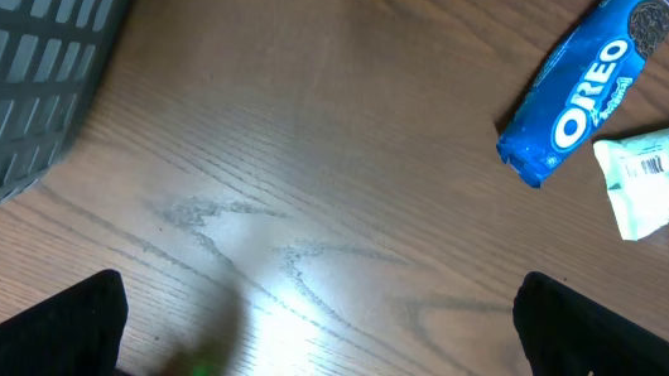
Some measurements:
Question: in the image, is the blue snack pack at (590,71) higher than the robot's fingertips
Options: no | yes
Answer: yes

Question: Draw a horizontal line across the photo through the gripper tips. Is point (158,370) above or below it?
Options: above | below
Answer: below

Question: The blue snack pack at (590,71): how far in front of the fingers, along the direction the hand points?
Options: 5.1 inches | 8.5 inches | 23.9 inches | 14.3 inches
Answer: 8.5 inches

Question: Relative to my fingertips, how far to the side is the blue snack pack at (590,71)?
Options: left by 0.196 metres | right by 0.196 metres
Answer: right by 0.196 metres

